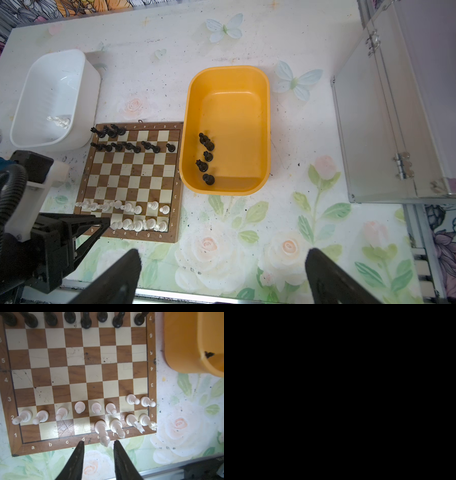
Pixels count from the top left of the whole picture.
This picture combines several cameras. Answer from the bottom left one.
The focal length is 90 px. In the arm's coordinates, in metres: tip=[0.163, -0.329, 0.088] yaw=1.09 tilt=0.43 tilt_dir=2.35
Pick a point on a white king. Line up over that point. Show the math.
White king: at (101, 429)
Going straight down, the gripper lands at: (93, 424)
Error right in the image ≈ 0.010 m
Error up in the image ≈ -0.002 m
Image right, in the arm's axes = (cos(yaw), sin(yaw)) = (cos(1.09), sin(1.09)) = (0.462, 0.887)
Image up, in the arm's axes = (-sin(yaw), cos(yaw)) = (-0.887, 0.462)
Move = error right × image right + error up × image up = 0.010 × (0.462, 0.887) + (-0.002) × (-0.887, 0.462) = (0.006, 0.008) m
Goal = tip + move = (0.163, -0.329) + (0.006, 0.008) = (0.169, -0.321) m
Distance to move = √(0.006² + 0.008²) = 0.010 m
Lined up before the move (within 0.02 m)? 0.010 < 0.02, so yes
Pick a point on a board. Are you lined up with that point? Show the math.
Board: at (79, 370)
Going straight down, the gripper lands at: (93, 424)
Error right in the image ≈ -0.022 m
Error up in the image ≈ 0.080 m
Image right, in the arm's axes = (cos(yaw), sin(yaw)) = (cos(1.09), sin(1.09)) = (0.462, 0.887)
Image up, in the arm's axes = (-sin(yaw), cos(yaw)) = (-0.887, 0.462)
Move = error right × image right + error up × image up = -0.022 × (0.462, 0.887) + 0.080 × (-0.887, 0.462) = (-0.081, 0.017) m
Goal = tip + move = (0.163, -0.329) + (-0.081, 0.017) = (0.082, -0.312) m
Distance to move = √((-0.081)² + 0.017²) = 0.083 m
Lined up (within 0.02 m)? 0.083 ≥ 0.02, so no
